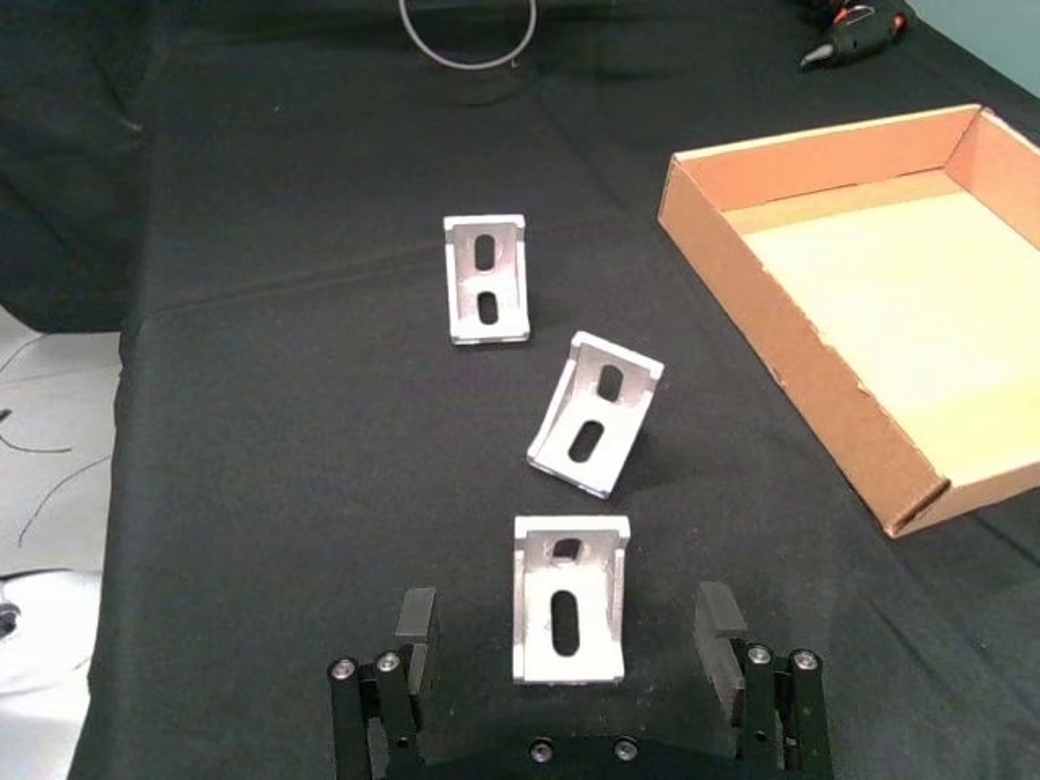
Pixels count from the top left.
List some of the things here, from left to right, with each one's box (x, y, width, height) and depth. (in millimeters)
- silver metal bracket: [444, 214, 86, 130]; 308 mm
- silver metal bracket: [514, 515, 116, 169]; 214 mm
- silver metal bracket: [526, 332, 137, 167]; 267 mm
- cardboard box: [660, 106, 380, 430]; 331 mm

